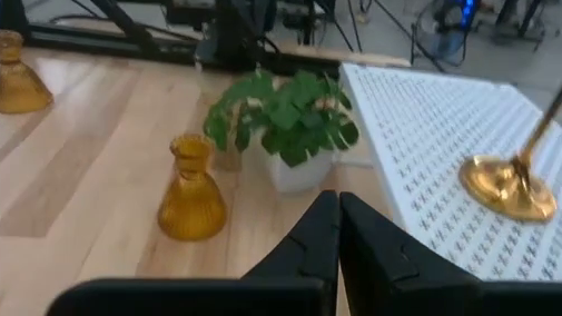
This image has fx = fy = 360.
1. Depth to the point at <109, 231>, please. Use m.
~0.355 m
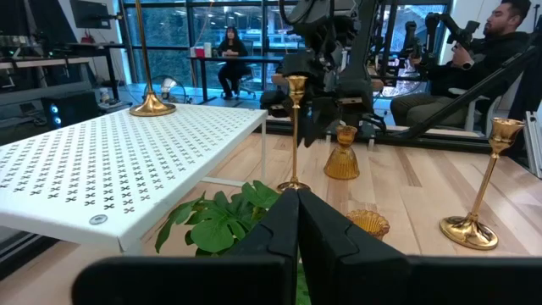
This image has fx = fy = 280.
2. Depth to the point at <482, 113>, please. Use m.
~1.899 m
